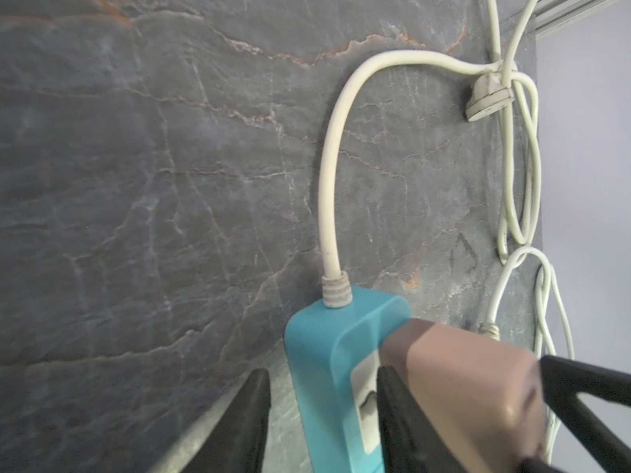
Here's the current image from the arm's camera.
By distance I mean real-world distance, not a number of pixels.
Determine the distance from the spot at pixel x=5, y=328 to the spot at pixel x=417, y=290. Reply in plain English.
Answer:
Approximately 7.2 in.
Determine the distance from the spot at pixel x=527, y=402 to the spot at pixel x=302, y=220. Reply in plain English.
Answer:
Approximately 3.8 in.
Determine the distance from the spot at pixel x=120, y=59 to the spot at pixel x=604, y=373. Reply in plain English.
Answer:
Approximately 7.7 in.
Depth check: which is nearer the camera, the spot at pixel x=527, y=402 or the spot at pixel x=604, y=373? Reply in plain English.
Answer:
The spot at pixel x=527, y=402 is closer.
